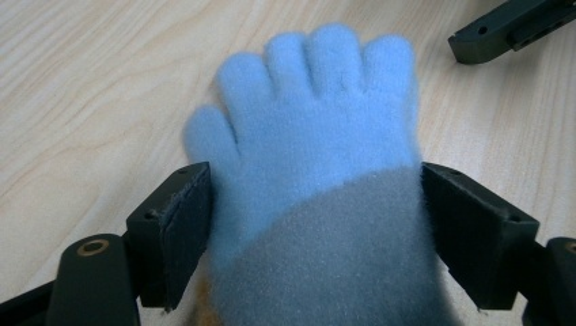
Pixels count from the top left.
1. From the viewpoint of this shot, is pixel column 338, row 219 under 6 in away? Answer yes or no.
Yes.
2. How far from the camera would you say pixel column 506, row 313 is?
Roughly 3.4 in.
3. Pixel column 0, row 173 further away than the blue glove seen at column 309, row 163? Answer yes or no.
Yes.
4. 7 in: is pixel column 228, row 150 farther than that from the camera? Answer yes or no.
No.
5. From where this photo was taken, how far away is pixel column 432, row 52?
Roughly 5.5 in.
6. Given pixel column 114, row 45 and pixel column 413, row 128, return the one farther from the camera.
Pixel column 114, row 45.
